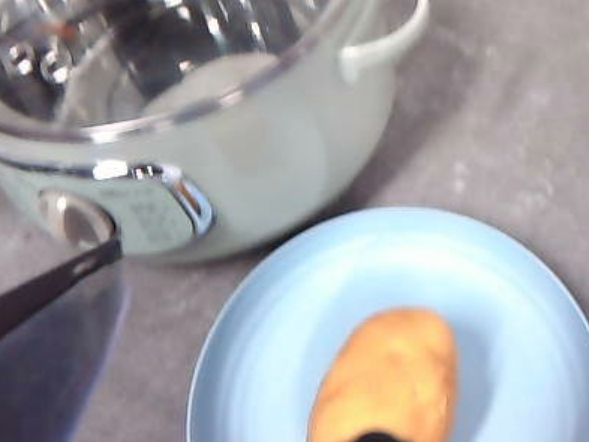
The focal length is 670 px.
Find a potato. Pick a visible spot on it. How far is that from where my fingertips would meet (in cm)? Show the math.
Where the fingertips would meet: pixel (365, 258), depth: about 13.4 cm
Potato: pixel (384, 385), depth: about 29.1 cm
Forward = object depth - fingertip depth = 29.1 - 13.4 = 15.7 cm
Right of the fingertips: about 0.8 cm
Down from the fingertips: about 8.5 cm
Distance = sqrt(forward^2 + right^2 + down^2) = sqrt(15.7^2 + 0.8^2 + 8.5^2) = 17.9 cm
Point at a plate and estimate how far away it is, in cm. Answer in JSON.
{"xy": [517, 340], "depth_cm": 35.1}
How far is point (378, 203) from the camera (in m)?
0.422
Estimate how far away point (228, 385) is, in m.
0.351
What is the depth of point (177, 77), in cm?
48.3
